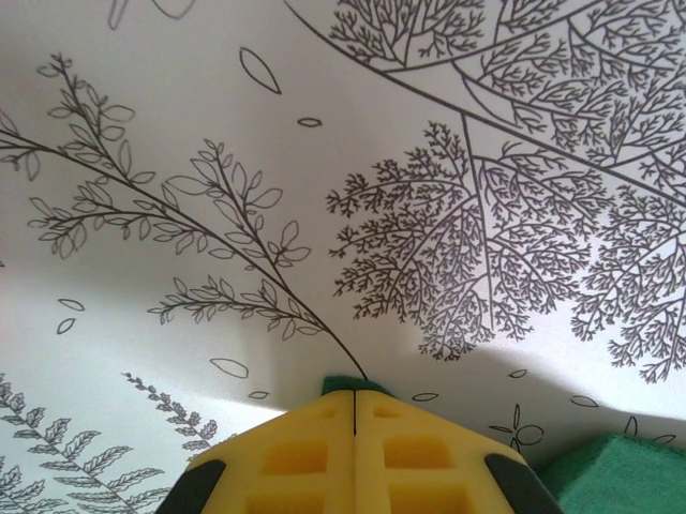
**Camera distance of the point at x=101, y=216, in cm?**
The camera is 7.6 centimeters from the point at x=101, y=216.

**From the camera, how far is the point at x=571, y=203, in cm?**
7.9 centimeters, roughly.

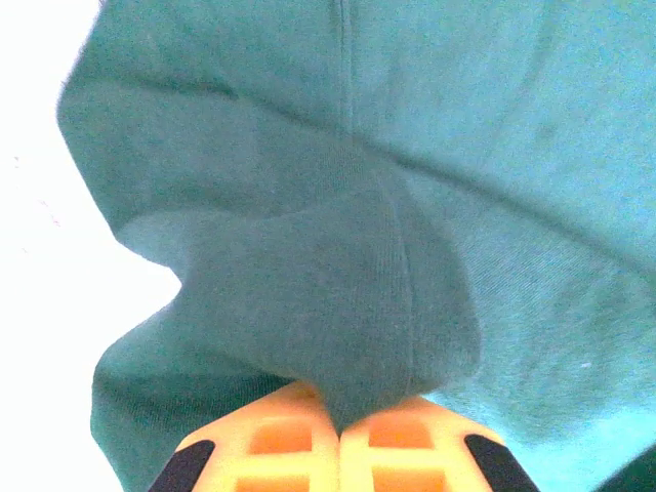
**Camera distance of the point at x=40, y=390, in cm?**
The camera is 17.1 centimeters from the point at x=40, y=390.

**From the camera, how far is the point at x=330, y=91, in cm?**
16.2 centimeters, roughly.

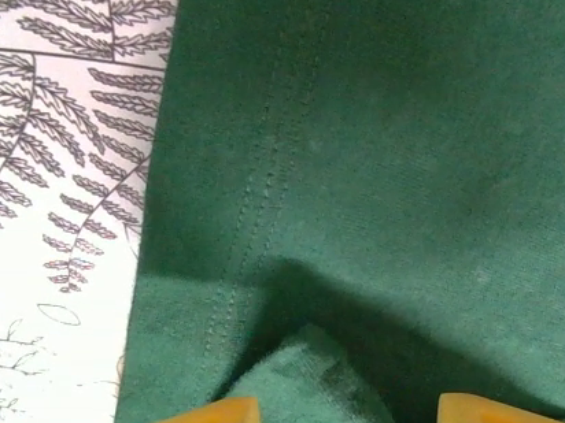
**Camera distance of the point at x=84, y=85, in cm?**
The camera is 9.7 centimeters from the point at x=84, y=85.

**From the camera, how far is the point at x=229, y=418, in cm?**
8.1 centimeters, roughly.

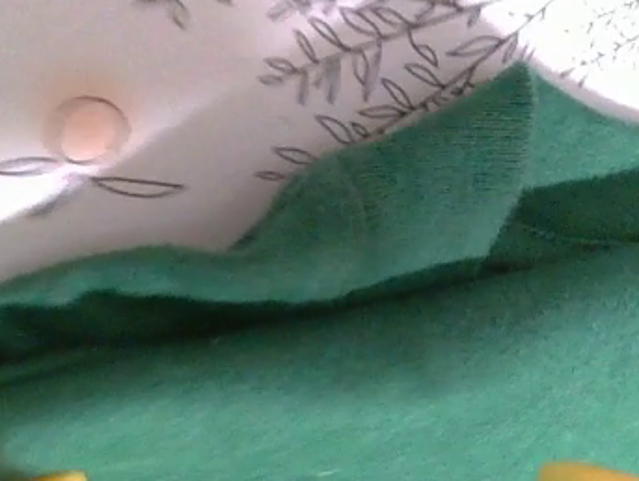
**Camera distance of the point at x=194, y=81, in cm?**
The camera is 8.7 centimeters from the point at x=194, y=81.

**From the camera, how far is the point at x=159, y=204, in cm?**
9.1 centimeters, roughly.

